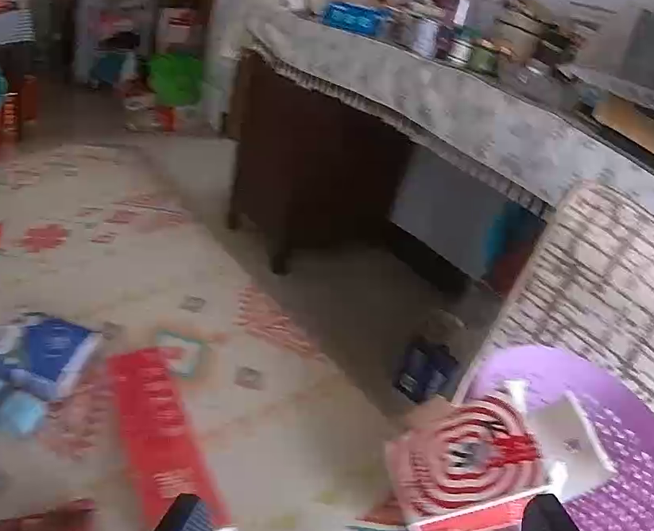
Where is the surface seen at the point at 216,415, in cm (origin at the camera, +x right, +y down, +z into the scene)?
(-7.2, 9.3, 29.7)

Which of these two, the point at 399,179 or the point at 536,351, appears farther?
the point at 399,179

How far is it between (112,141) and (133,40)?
4.733ft

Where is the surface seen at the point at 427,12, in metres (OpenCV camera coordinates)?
(0.257, -0.730, 1.230)

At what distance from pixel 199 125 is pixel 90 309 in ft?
9.322

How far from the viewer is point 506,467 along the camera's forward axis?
21.9cm

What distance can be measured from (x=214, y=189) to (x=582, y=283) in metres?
1.913

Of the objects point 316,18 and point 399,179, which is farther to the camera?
point 399,179

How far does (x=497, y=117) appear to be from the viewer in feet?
3.129

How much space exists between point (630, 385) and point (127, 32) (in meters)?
4.000

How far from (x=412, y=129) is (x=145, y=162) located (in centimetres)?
71.6

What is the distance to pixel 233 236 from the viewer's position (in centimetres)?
191.4

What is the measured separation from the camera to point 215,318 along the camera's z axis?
0.375 m

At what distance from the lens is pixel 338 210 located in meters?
1.800

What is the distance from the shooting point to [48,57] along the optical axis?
353.6cm

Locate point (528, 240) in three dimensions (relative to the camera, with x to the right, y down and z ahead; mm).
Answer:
(549, -84, 1275)

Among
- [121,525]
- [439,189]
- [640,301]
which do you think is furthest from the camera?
[439,189]

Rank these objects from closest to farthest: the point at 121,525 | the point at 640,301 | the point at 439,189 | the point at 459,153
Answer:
the point at 121,525, the point at 640,301, the point at 459,153, the point at 439,189

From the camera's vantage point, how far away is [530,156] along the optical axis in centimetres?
91.6

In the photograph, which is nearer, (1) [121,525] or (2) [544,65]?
(1) [121,525]

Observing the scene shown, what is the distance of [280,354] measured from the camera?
0.355m

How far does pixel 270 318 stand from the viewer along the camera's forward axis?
0.386 meters

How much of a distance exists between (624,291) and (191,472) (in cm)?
53.7
